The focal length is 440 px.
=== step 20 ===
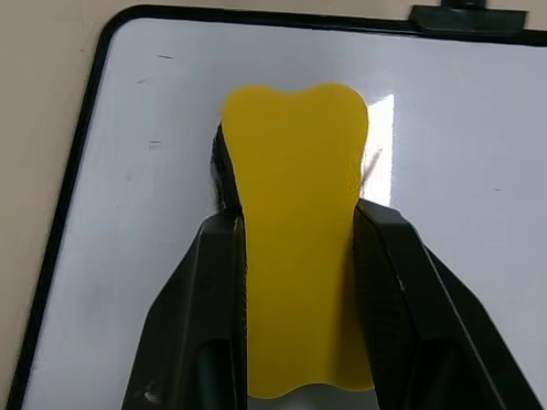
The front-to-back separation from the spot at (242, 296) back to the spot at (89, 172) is 3.7cm.
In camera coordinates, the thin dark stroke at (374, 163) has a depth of 11.3cm.
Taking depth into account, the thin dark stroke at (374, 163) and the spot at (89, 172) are 7.3cm apart.
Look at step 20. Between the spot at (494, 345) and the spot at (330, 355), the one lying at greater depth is the spot at (330, 355).
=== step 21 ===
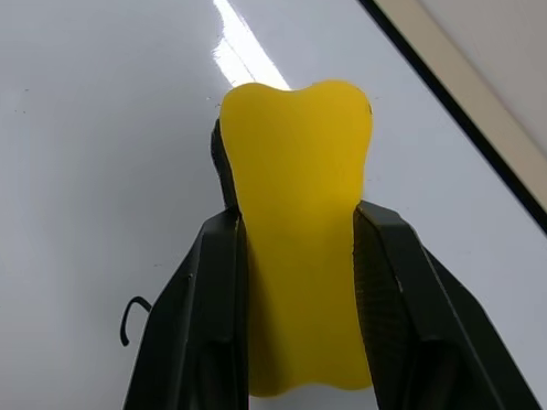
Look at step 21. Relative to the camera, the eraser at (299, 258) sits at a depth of 9.2cm.
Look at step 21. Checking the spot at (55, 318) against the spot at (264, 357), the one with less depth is the spot at (264, 357).
